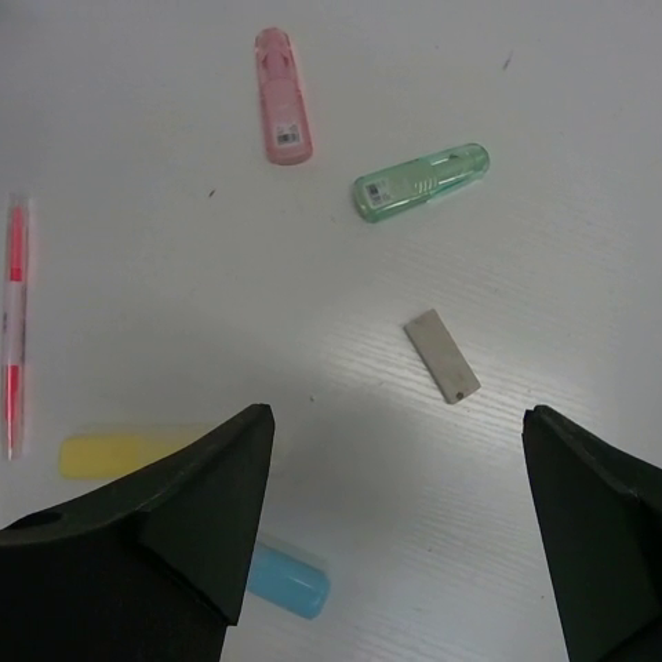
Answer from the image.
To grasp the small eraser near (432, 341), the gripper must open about 2 centimeters.
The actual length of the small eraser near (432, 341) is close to 5 centimeters.
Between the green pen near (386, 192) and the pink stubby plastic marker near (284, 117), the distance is 7 centimeters.
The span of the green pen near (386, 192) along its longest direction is 9 centimeters.
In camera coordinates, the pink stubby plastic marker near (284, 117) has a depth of 32 centimeters.
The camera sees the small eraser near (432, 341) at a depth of 32 centimeters.
